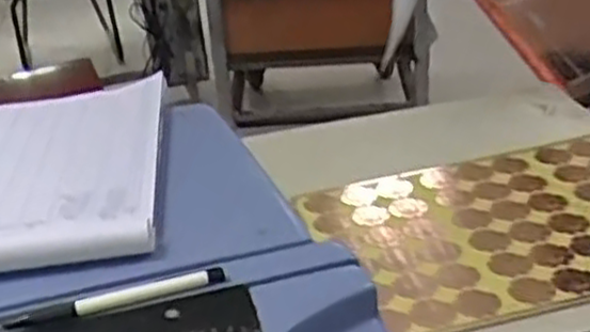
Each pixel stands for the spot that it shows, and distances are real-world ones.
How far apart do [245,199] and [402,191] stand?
0.412 m

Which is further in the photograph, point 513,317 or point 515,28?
point 515,28

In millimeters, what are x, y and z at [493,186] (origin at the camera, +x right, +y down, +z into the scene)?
(239, 25, 1006)

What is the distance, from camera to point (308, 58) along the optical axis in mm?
2493

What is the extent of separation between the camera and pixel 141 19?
8.930 feet

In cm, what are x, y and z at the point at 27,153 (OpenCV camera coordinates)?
(-22.7, -1.1, 69.2)

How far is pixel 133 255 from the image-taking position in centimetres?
54.3

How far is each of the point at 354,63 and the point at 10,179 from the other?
1.918 m

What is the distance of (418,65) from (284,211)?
1.914 metres

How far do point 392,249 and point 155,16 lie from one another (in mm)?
1988

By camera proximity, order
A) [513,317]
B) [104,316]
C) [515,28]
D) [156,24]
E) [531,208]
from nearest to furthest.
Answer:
[104,316], [513,317], [531,208], [515,28], [156,24]

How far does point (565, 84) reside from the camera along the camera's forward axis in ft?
4.427

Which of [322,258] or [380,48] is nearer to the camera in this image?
[322,258]

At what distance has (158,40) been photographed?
2.752 m

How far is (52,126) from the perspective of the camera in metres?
0.736

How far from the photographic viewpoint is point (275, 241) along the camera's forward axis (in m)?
0.562

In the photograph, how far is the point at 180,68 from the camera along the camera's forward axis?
9.381 ft

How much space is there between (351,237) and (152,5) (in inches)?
76.13

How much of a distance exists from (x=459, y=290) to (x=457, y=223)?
0.126 meters

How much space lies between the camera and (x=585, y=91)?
1343mm

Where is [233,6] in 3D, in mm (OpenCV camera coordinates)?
(-175, -449, 2340)

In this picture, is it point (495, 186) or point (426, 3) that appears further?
point (426, 3)

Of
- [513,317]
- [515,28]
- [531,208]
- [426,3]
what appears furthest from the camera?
[426,3]
